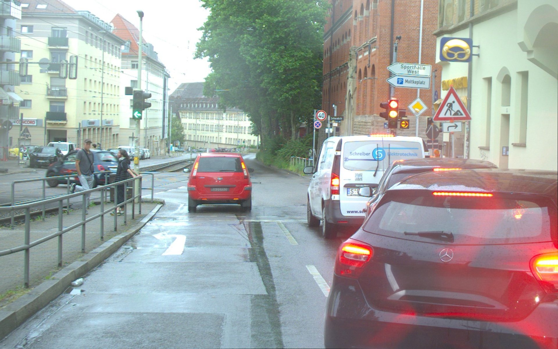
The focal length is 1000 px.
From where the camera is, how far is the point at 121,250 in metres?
15.1

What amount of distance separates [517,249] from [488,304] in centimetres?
35

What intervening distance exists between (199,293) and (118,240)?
18.5 ft

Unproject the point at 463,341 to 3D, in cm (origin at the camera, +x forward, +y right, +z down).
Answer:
(553, 104, 94)

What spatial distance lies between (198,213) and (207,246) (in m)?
8.77

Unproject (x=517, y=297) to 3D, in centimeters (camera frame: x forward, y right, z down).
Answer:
(545, 131, 69)

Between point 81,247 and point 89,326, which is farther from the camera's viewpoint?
point 81,247

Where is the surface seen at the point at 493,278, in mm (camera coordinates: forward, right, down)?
(5518, 1200, 592)

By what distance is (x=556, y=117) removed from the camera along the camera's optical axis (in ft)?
70.4

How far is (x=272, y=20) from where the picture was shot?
77.3 meters

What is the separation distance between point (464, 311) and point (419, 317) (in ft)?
0.85

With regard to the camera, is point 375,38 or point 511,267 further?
point 375,38

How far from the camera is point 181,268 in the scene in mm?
12957

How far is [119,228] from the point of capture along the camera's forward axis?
19.2m

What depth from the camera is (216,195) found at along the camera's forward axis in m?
25.0

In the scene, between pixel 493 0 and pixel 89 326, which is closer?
pixel 89 326

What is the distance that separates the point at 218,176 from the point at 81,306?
15.4 m

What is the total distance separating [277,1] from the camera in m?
78.2

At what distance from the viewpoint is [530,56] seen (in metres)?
23.6

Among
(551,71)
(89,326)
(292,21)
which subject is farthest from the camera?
(292,21)

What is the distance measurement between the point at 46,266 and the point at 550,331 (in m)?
8.38

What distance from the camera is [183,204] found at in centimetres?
2876

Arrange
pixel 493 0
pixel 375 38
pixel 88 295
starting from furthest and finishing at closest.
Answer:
pixel 375 38
pixel 493 0
pixel 88 295
